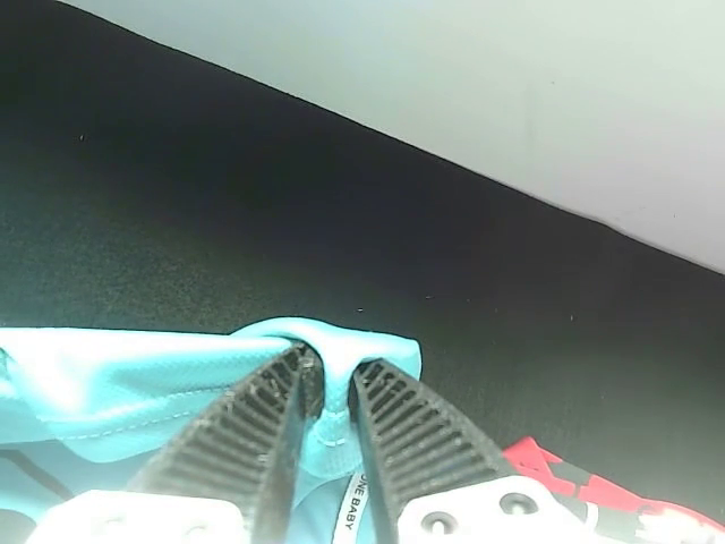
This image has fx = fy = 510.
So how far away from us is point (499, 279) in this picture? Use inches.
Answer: ~11.7 in
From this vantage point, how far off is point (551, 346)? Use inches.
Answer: ~11.2 in
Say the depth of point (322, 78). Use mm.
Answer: ~316 mm
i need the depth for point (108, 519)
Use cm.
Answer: ~7.3 cm
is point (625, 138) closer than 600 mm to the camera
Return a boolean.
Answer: true
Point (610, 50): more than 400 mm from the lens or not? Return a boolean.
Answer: false
